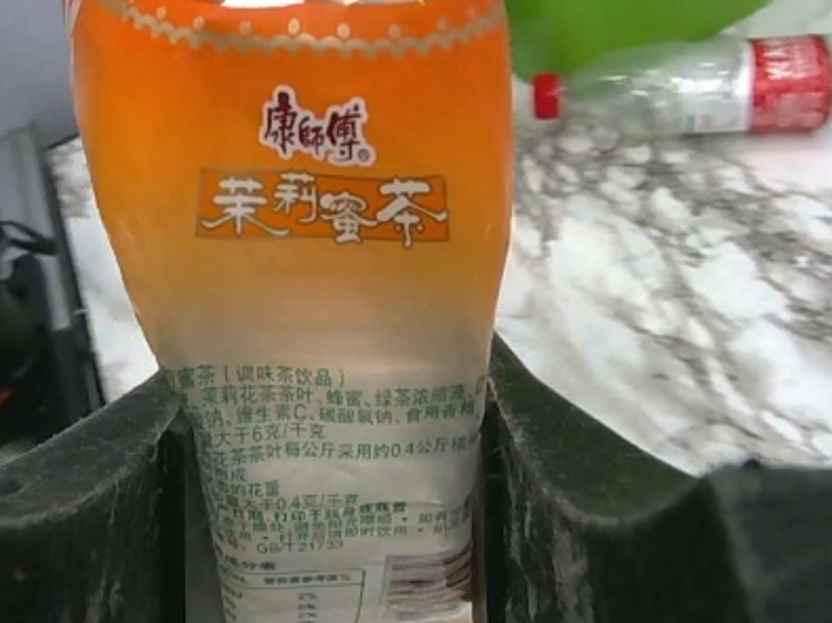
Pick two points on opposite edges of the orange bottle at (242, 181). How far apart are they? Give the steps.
Physical size ≈ 5.3 cm
Edge pixels: (95, 191), (511, 163)
Size in the image = √((511 − 95)² + (191 − 163)²) = 417 px
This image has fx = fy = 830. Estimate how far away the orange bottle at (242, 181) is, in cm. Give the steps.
Distance = focal length × physical size / size in the image = 830 × 5.3 / 417 = 10.5 cm
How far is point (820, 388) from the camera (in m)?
0.415
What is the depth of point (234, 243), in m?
0.101
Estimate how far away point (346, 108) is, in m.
0.098
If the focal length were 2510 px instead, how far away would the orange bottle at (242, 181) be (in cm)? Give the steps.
Distance = focal length × physical size / size in the image = 2510 × 5.3 / 417 = 31.9 cm
